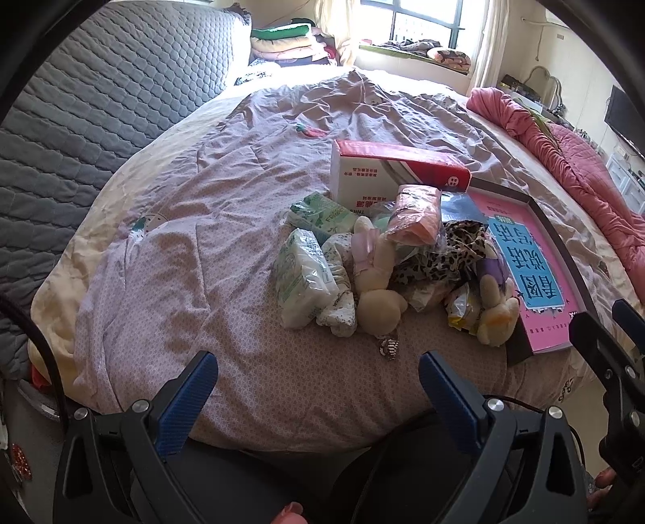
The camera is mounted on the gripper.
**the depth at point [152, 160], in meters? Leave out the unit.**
0.38

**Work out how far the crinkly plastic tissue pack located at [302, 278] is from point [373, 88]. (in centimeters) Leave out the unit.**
76

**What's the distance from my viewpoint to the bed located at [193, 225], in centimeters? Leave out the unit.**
27

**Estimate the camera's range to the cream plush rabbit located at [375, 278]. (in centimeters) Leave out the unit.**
19

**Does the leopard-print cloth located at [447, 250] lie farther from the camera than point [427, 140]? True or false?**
false

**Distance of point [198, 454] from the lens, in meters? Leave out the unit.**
0.15

